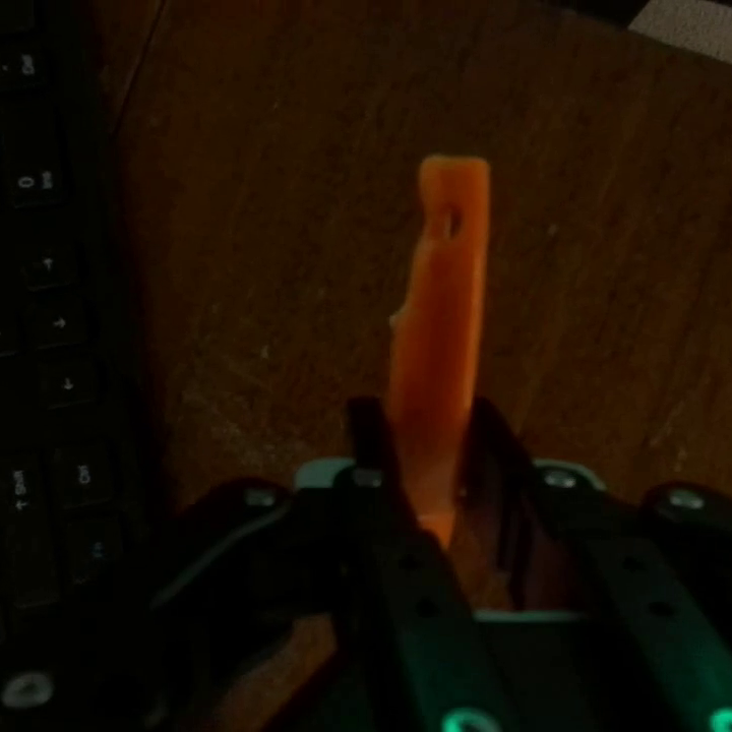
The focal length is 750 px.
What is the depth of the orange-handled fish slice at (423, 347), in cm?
15.7
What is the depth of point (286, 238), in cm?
24.9
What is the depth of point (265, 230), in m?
0.25
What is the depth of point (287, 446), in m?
0.25
